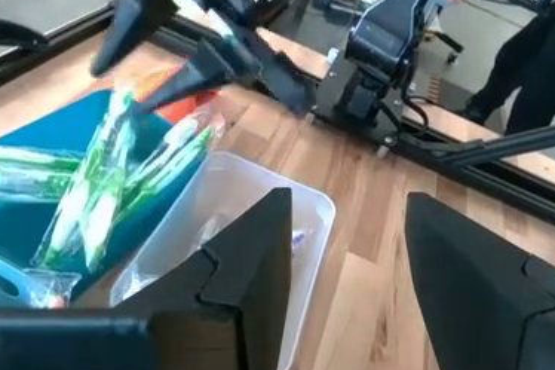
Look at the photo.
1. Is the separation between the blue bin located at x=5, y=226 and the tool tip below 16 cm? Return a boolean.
False
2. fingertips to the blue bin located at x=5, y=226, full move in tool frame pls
Left: 22.4 cm / down: 11.9 cm / forward: 19.7 cm
